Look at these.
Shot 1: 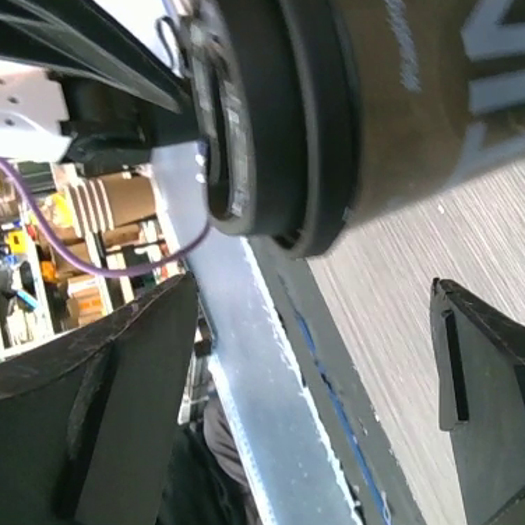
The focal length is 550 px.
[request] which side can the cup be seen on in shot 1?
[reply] right
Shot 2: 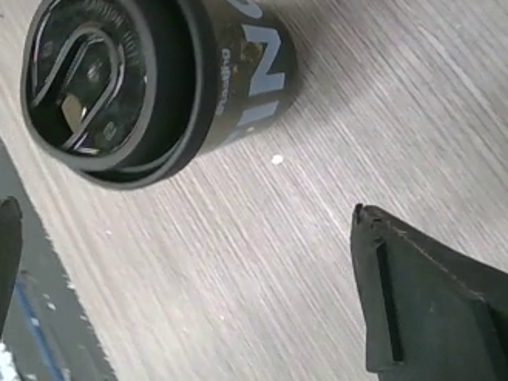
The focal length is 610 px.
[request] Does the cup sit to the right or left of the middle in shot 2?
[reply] left
